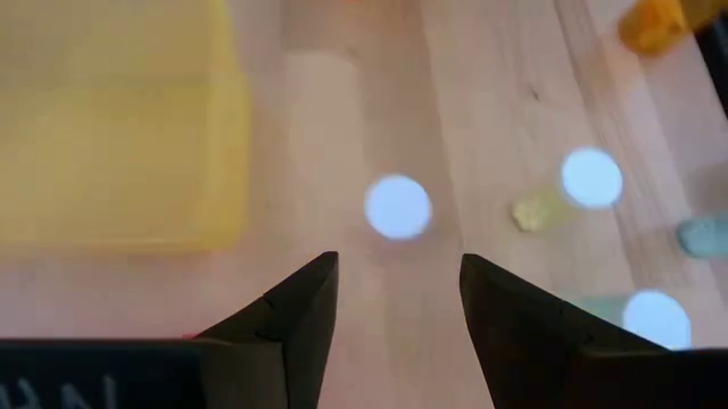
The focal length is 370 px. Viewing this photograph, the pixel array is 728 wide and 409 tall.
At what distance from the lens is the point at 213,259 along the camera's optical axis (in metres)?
0.203

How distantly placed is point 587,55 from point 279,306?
0.270 meters

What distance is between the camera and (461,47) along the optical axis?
24.4cm

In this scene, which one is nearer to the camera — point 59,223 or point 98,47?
point 59,223

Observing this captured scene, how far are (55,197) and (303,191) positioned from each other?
0.141 metres

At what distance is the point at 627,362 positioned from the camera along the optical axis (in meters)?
0.045

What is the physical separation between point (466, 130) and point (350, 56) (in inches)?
3.51

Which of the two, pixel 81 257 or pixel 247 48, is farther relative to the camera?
pixel 247 48

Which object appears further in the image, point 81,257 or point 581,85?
point 581,85

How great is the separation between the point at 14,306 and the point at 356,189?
19.3cm

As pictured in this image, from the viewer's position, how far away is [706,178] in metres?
0.225

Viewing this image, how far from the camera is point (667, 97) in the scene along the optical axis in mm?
240

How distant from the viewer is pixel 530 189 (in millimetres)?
219

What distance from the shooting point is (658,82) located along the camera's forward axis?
242 millimetres

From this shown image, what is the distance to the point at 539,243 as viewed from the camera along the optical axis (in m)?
0.211

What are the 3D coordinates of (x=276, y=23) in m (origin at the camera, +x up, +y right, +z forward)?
(0.124, -0.060, 0.244)

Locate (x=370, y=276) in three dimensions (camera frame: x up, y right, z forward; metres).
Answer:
(-0.038, 0.002, 0.204)

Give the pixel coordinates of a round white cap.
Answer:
[397, 207]
